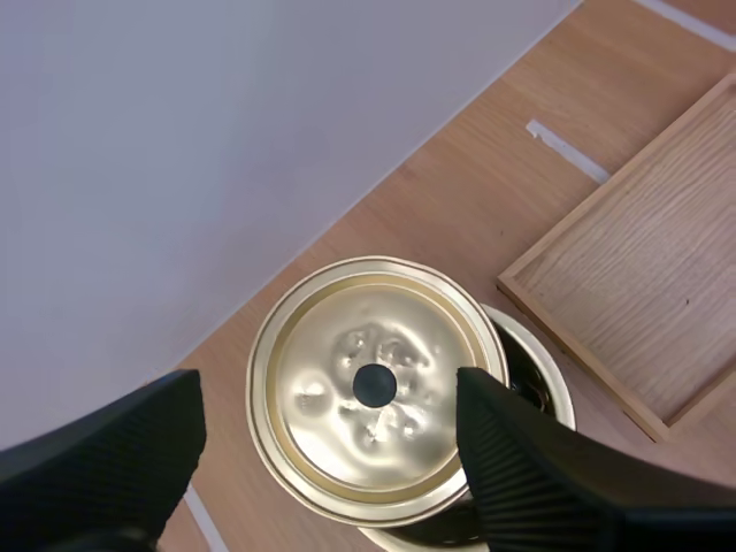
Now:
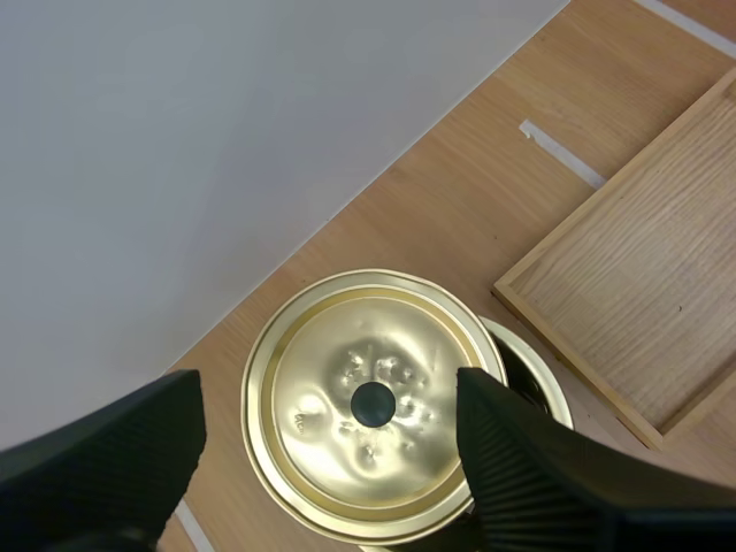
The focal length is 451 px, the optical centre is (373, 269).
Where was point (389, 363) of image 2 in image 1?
[390, 346]
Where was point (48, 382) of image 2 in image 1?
[69, 362]
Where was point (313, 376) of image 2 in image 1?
[316, 358]
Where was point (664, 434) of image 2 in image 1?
[671, 426]
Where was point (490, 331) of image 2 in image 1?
[491, 317]
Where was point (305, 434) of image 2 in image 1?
[307, 414]
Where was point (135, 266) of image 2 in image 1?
[151, 250]
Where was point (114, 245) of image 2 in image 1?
[132, 228]
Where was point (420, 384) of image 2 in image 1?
[421, 367]
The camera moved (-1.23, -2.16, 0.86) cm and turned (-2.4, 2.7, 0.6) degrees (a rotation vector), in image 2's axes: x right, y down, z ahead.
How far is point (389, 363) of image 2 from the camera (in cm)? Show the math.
Match in image 1: (390, 346)
Lens distortion: small
With the camera's turn undone = (390, 346) rotated by (2.4, -2.7, -0.6) degrees = (369, 327)
Shift in y = 327 - 363 = -36 px
Pixels from centre = 327 - 269 = 58 px
Depth = (focal length * move down - pixels from centre * move ahead) / shift = (451 * (-2.16) - 58 * 0.86) / (-36) = (-974.16 - 49.88) / (-36) = -1024.04 / (-36) = 28.4 cm
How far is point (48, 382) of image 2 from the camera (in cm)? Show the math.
Match in image 1: (69, 362)
Lens distortion: small
With the camera's turn undone = (69, 362) rotated by (2.4, -2.7, -0.6) degrees = (41, 349)
Shift in y = 349 - 382 = -33 px
Pixels from centre = 349 - 269 = 80 px
Depth = (focal length * move down - pixels from centre * move ahead) / shift = (451 * (-2.16) - 80 * 0.86) / (-33) = (-974.16 - 68.8) / (-33) = -1042.96 / (-33) = 31.6 cm
